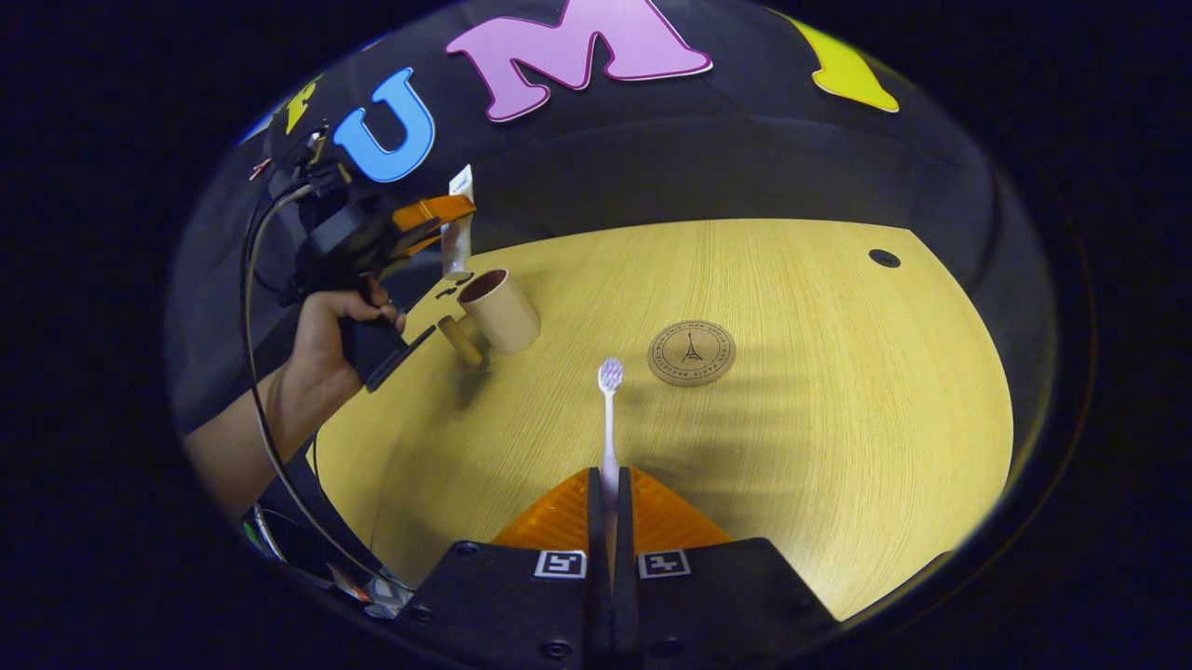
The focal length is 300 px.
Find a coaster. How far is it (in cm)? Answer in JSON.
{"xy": [693, 347], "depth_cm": 29.8}
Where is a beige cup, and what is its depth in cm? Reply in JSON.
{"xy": [494, 303], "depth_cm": 33.2}
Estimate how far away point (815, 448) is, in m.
0.180
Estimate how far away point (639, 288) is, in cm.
40.3
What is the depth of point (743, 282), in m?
0.346
